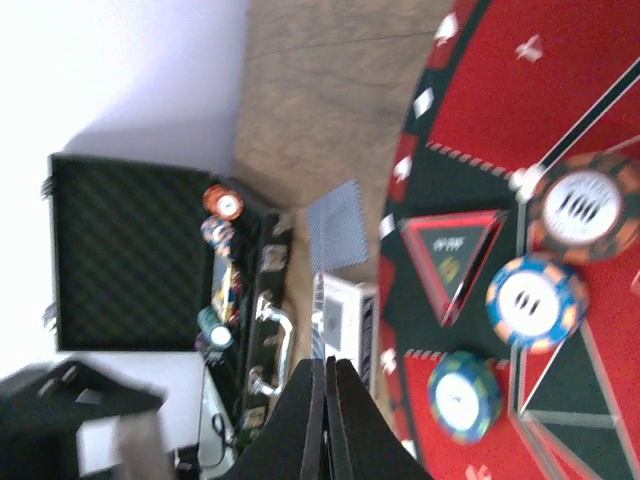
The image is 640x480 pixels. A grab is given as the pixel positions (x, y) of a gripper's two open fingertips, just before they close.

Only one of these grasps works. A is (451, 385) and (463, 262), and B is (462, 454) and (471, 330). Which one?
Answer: B

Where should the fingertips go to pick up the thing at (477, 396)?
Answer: [[445, 335], [497, 458]]

